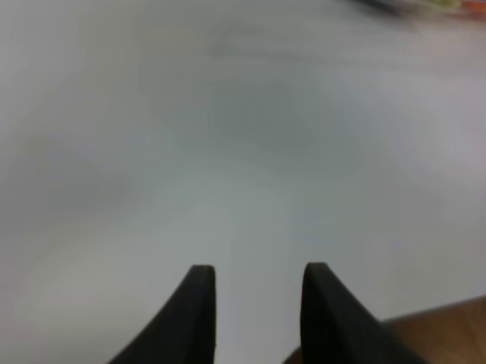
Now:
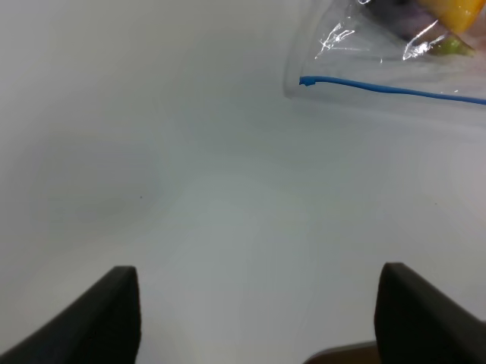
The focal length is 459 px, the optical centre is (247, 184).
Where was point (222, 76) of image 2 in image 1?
[198, 70]
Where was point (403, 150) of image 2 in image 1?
[384, 137]
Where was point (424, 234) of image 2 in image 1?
[408, 221]
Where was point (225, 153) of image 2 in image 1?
[206, 150]
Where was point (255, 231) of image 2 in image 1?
[240, 229]
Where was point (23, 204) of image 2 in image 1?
[1, 215]
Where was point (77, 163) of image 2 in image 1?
[55, 169]
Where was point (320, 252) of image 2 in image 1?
[306, 246]
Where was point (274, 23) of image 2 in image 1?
[249, 12]
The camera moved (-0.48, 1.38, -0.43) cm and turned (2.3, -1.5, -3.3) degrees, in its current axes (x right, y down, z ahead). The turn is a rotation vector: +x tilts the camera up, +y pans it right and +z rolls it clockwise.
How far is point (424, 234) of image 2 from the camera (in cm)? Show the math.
In image 1: (408, 221)
Lens distortion: small
With the camera's turn undone = (408, 221) rotated by (-2.3, 1.5, 3.3) degrees = (419, 250)
Shift in y = 250 - 234 = 16 px
Pixels from centre = 250 - 184 = 66 px
Depth = (focal length · move down - pixels from centre · move ahead) / shift = (459 · 1.38 - 66 · (-0.43)) / 16 = (633.42 - (-28.38)) / 16 = 661.8 / 16 = 41.4 cm
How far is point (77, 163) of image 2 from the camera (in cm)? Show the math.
In image 1: (55, 169)
Lens distortion: small
With the camera's turn undone = (55, 169) rotated by (-2.3, 1.5, 3.3) degrees = (70, 177)
Shift in y = 177 - 163 = 14 px
Pixels from centre = 177 - 184 = -7 px
Depth = (focal length · move down - pixels from centre · move ahead) / shift = (459 · 1.38 - (-7) · (-0.43)) / 14 = (633.42 - 3.01) / 14 = 630.41 / 14 = 45.0 cm
